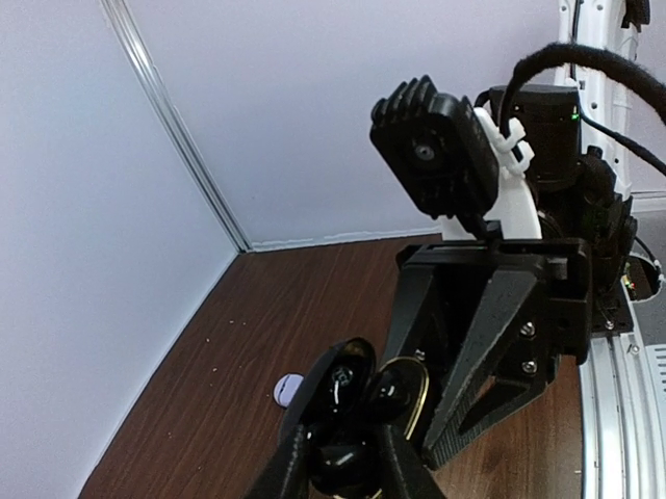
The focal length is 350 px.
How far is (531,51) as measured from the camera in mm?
419

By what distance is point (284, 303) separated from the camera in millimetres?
634

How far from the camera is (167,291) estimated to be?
68.5cm

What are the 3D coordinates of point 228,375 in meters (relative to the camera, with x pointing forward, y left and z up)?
(0.532, 0.186, -0.189)

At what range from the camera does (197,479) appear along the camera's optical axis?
0.391 m

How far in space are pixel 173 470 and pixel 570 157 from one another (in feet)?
1.909

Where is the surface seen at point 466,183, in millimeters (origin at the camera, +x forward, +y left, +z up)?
(118, -44, 27)

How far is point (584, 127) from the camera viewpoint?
0.752ft

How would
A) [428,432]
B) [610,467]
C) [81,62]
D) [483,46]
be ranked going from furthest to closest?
1. [81,62]
2. [483,46]
3. [610,467]
4. [428,432]

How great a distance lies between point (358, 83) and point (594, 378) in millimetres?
560

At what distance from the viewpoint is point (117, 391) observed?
1.783 feet

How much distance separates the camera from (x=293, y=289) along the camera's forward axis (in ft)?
2.146

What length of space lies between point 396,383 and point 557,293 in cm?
8.5

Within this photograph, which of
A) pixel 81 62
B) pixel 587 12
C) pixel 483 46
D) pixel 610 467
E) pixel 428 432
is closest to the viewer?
pixel 428 432

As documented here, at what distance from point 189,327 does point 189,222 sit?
243 mm

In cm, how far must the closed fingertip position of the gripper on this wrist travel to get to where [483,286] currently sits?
9.1

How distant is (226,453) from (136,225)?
478mm

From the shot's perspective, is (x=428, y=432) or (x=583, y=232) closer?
(x=428, y=432)

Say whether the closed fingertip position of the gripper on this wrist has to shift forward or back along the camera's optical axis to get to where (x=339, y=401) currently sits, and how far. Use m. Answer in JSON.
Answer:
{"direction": "forward", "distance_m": 0.019}

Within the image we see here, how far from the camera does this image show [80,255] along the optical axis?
1.694 ft

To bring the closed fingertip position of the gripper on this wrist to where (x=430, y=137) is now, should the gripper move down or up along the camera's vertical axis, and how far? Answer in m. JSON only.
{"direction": "up", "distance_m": 0.094}

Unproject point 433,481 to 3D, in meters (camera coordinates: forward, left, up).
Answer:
(0.063, -0.020, -0.048)

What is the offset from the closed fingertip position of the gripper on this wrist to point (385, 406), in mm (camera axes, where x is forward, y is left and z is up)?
(11, -13, 7)

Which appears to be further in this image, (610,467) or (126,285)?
(126,285)

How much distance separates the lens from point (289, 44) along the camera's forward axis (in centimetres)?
53.4

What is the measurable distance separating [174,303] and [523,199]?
725 millimetres

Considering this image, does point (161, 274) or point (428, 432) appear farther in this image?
point (161, 274)
